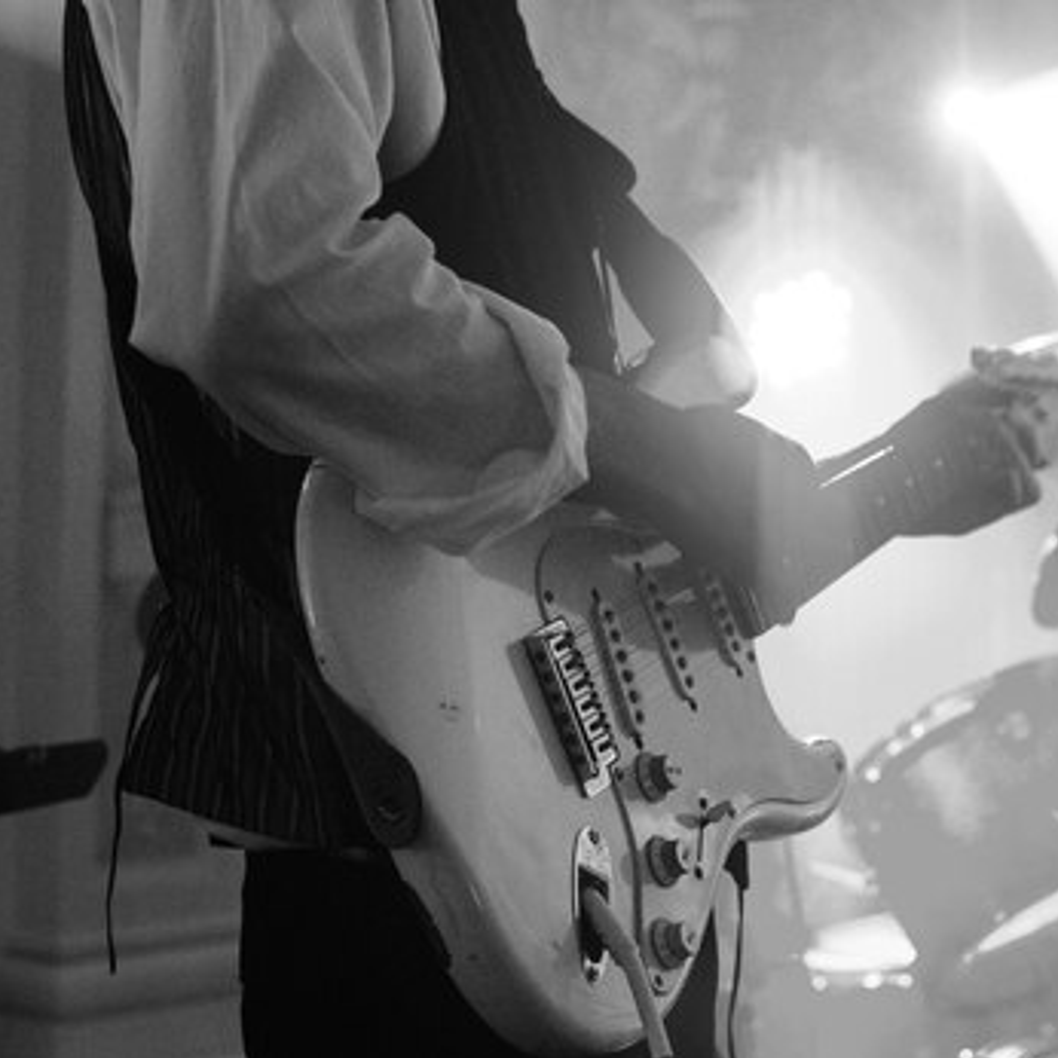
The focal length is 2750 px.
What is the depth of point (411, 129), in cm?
121.1
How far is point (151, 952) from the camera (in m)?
1.72
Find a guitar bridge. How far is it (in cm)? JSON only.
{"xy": [573, 704], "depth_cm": 125.3}
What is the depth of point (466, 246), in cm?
126.9
